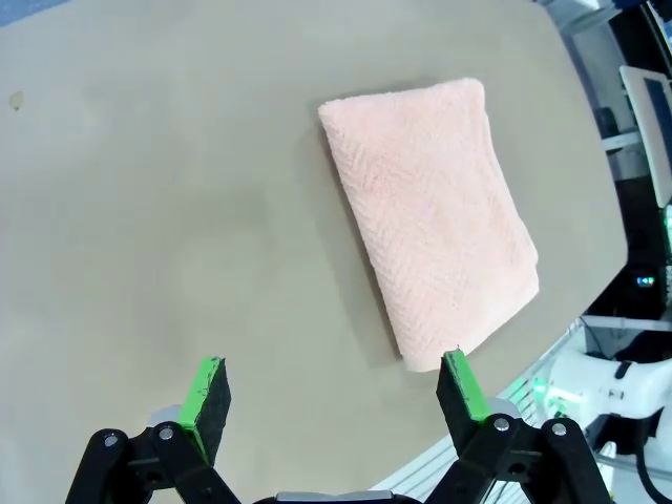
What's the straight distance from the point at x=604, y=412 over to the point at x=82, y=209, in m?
0.899m
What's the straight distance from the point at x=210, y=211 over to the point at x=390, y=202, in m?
0.159m
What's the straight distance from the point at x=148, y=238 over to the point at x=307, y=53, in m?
0.249m
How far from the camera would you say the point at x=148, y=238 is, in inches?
11.5in
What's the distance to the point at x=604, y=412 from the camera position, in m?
0.593m
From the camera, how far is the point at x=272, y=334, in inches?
13.2in
